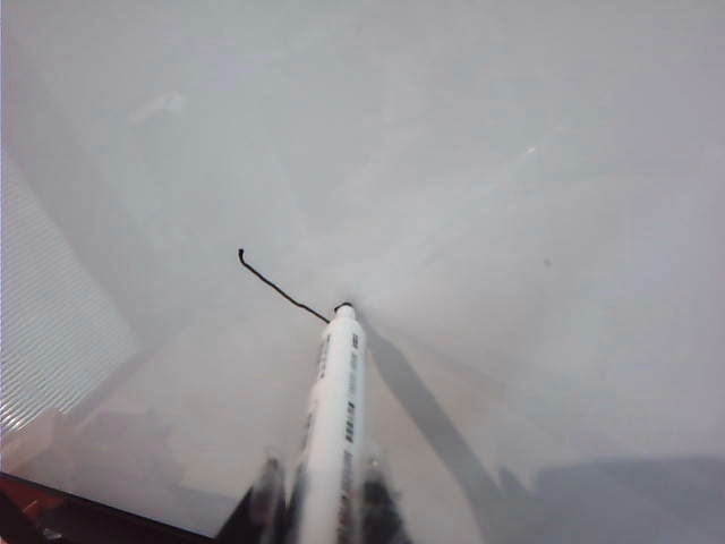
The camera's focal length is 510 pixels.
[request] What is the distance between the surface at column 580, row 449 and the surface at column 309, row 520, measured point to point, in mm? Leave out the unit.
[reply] 115
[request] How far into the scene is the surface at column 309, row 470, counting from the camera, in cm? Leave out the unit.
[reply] 9.3
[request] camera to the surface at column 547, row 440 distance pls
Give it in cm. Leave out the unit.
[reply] 17.1
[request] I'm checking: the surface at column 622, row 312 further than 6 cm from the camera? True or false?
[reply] true
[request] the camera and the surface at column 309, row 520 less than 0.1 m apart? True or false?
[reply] true
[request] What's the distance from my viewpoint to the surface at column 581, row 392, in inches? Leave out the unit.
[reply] 6.1
